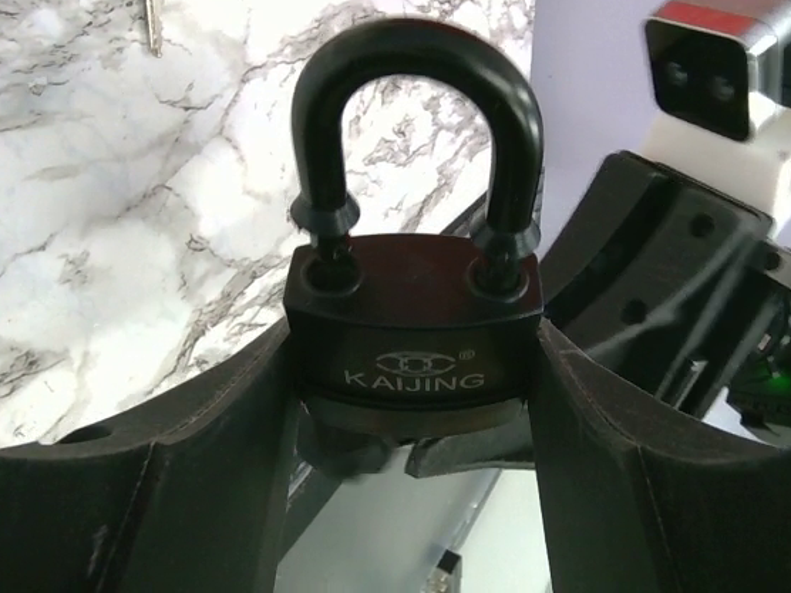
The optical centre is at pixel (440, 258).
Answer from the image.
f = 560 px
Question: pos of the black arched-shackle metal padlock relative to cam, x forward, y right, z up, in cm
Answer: 10.8, -0.5, -1.5

